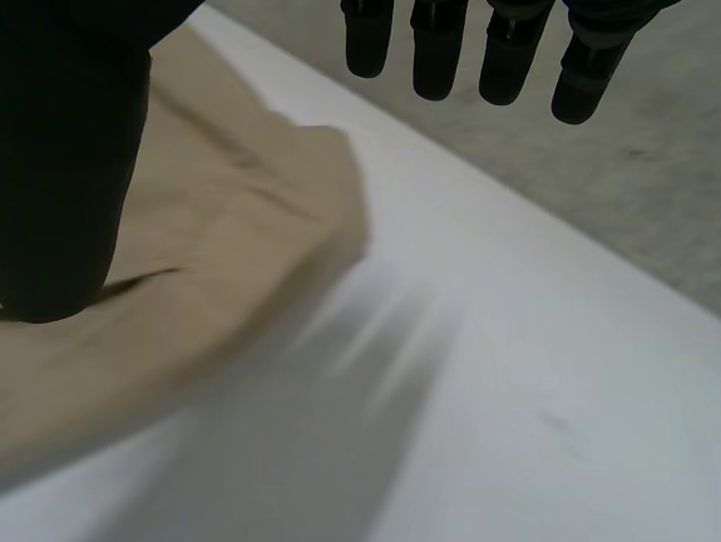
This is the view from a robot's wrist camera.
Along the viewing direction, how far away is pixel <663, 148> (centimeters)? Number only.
55.3
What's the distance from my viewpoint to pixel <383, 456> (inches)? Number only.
8.8
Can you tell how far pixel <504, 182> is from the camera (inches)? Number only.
25.0
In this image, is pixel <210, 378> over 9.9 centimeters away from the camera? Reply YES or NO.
YES
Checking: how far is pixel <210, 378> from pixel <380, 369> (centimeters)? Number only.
9.2
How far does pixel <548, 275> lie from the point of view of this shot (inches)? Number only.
18.3
